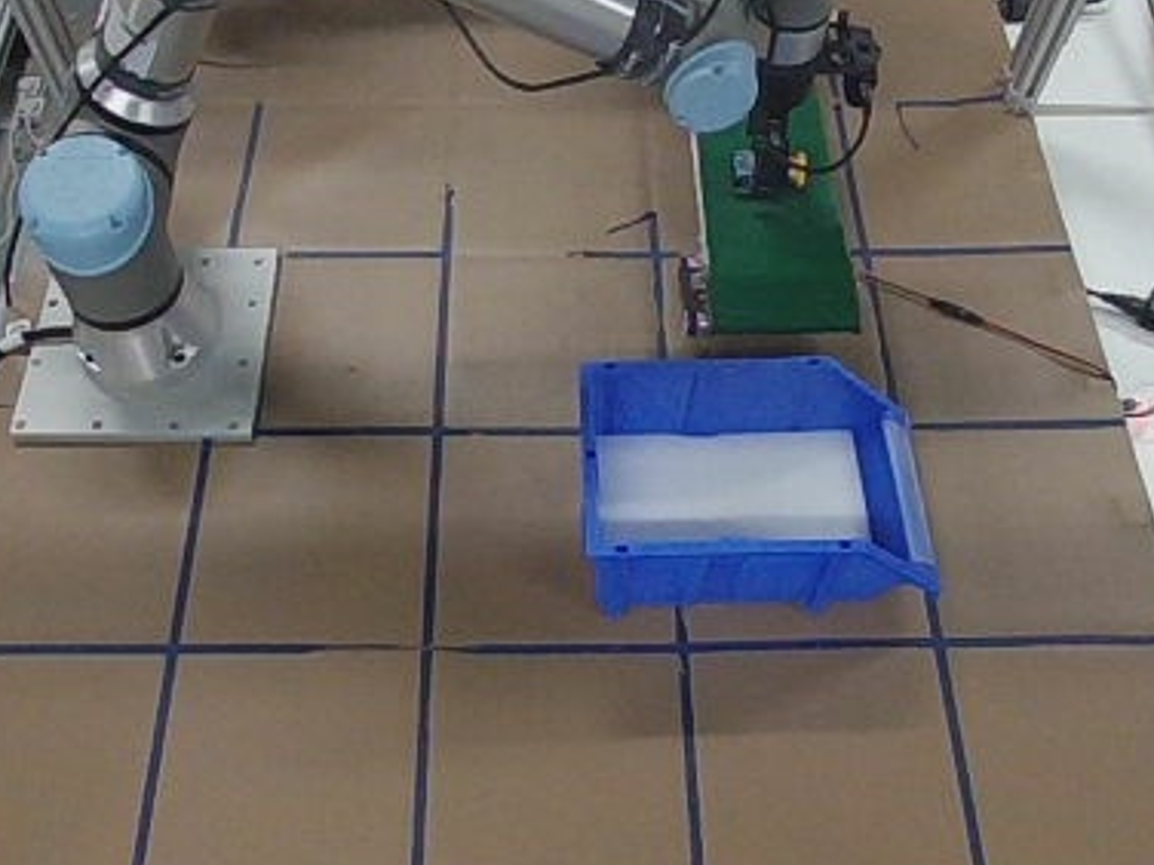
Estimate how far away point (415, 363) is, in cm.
122.6
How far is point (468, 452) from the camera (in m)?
1.168
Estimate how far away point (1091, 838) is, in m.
0.971
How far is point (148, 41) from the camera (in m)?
1.011
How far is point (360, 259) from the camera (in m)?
1.299
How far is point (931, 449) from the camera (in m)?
1.164
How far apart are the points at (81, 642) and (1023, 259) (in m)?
1.084
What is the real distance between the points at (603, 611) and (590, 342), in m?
0.320
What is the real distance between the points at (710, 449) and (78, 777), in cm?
66.5
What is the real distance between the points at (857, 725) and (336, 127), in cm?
93.1
